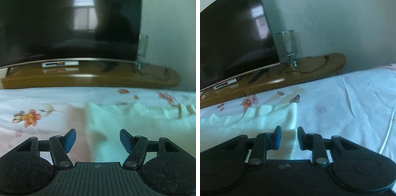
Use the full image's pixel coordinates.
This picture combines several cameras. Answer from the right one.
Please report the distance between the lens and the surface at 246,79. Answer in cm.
Looks like 78.7 cm.
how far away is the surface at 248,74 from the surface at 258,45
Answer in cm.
It's about 29.5 cm.
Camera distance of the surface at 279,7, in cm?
69.1 cm.
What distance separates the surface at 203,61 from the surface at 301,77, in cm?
84.5 cm or so.
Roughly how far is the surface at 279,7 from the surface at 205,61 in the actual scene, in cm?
Roughly 76.1 cm.
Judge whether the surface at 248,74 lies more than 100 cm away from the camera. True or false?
false
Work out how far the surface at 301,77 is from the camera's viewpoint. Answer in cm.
Roughly 62.4 cm from the viewpoint.
